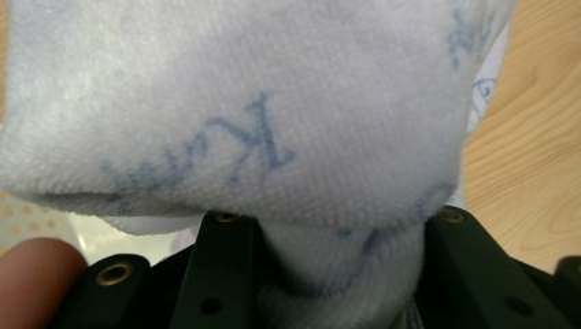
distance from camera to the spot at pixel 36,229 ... 272 millimetres
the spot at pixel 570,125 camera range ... 270 millimetres
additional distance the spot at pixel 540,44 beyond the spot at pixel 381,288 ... 216 millimetres
